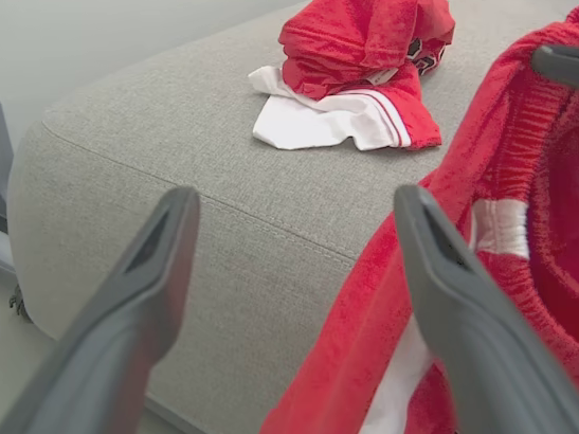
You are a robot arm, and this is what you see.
spatial distance the surface at (547, 212) to the red shorts at (544, 242) (metres):
0.011
the surface at (192, 158) distance from lens (metres):
0.397
the surface at (222, 80) or the surface at (48, 67) in front:
surface at (222, 80)
camera-to-red shorts at (544, 242) distance (metres):
0.185
camera-to-surface at (242, 325) distance (metres):
0.371
line length the surface at (5, 268) to the surface at (48, 67) (metres):
0.300
nearest pick (the surface at (547, 212), the surface at (150, 127)):
surface at (547, 212)
Distance (the surface at (150, 127), the surface at (242, 325)) (metres):
0.179
